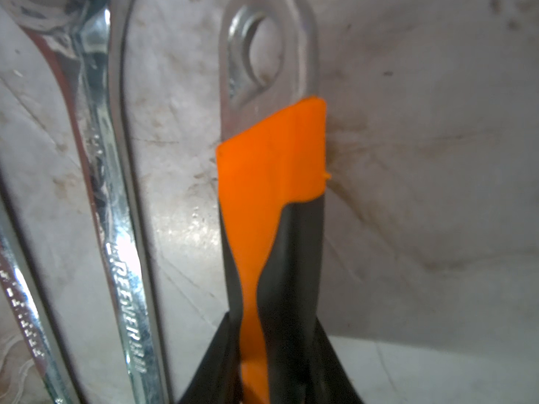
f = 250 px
how far is the thin silver wrench at (69,2) in front of gripper along the direction its pointing
Answer in a sentence. Projected onto the approach axis, the distance from the fingertips to the thin silver wrench at (69,2) comes to 20 millimeters.
Am I to the right of the thin silver wrench at (69,2), meaning I should slide left? Return a boolean. True
